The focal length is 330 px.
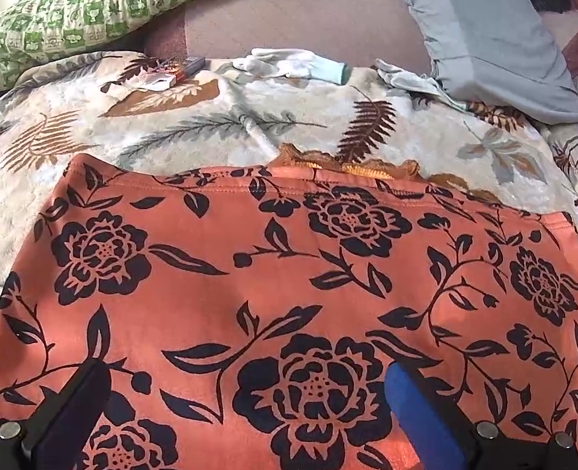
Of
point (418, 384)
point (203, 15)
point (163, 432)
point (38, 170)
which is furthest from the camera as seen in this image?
point (203, 15)

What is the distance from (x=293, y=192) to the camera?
0.25 m

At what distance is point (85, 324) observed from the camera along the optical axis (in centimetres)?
14.5

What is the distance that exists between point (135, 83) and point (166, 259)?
403 mm

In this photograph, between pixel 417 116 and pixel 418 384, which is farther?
pixel 417 116

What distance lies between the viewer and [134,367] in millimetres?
137

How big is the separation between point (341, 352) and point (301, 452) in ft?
0.18

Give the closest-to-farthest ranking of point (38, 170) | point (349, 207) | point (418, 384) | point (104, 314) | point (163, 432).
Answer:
point (418, 384), point (163, 432), point (104, 314), point (349, 207), point (38, 170)

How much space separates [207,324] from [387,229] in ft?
0.46

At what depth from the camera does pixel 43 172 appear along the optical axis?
27.7cm

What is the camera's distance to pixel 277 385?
0.454ft

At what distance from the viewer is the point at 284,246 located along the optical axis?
202 mm

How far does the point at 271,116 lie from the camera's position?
376 millimetres

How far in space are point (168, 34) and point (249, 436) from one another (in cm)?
62.9

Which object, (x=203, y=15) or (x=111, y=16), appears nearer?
(x=111, y=16)

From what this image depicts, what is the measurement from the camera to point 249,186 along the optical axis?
24.8cm

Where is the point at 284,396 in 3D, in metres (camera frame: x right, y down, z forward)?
(-0.001, 0.073, 0.136)

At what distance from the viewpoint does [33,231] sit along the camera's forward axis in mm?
170

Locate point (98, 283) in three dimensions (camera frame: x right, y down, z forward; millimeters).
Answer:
(-110, 26, 163)

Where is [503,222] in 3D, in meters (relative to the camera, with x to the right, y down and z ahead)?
(0.195, -0.016, 0.248)

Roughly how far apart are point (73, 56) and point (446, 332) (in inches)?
26.35

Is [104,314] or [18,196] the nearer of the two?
[104,314]

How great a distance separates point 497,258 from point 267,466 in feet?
0.72
